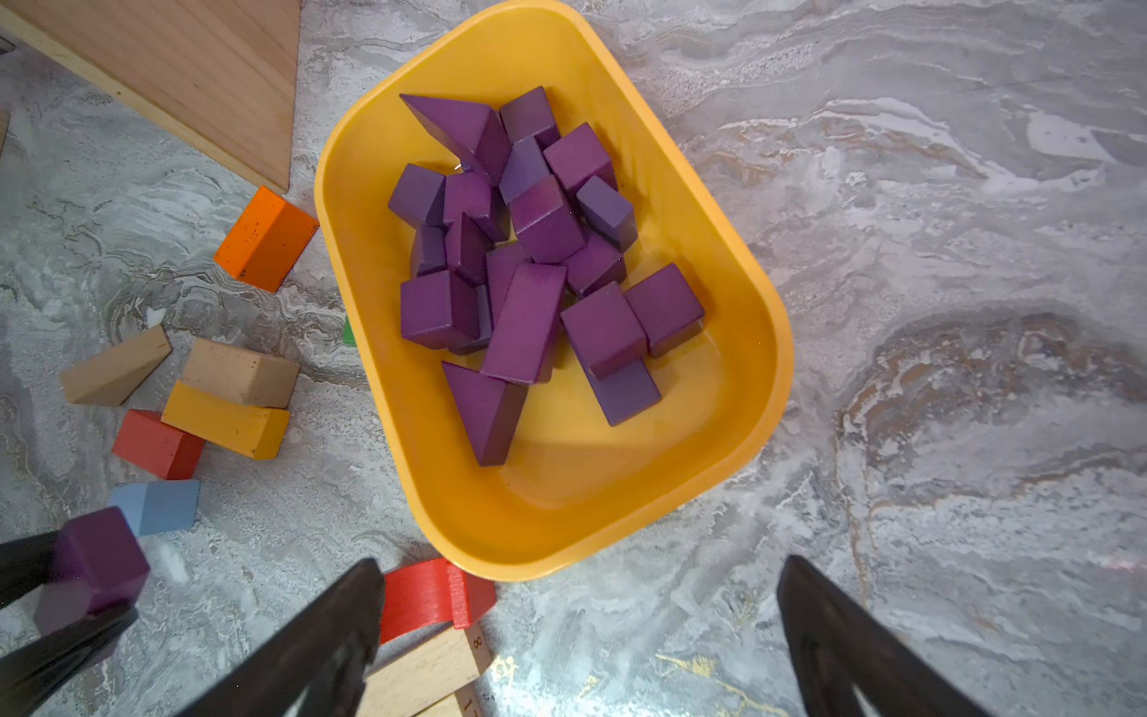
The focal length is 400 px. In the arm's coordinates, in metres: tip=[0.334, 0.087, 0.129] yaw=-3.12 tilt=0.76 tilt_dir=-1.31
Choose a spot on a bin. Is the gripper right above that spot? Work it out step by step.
Bin: at (589, 495)
Where the gripper would land: (609, 545)
Error right in the image ≈ -0.019 m
Error up in the image ≈ 0.012 m
Image right, in the arm's axes = (cos(yaw), sin(yaw)) = (cos(-3.12), sin(-3.12)) = (-1.000, -0.022)
Image up, in the arm's axes = (-sin(yaw), cos(yaw)) = (0.022, -1.000)
Move = error right · image right + error up · image up = -0.019 · (-1.000, -0.022) + 0.012 · (0.022, -1.000) = (0.019, -0.012) m
Target = tip + move = (0.334, 0.087) + (0.019, -0.012) = (0.353, 0.075) m
Length of the move = √(0.019² + (-0.012)²) = 0.022 m
Lined up (within 0.02 m)? 0.022 ≥ 0.02, so no
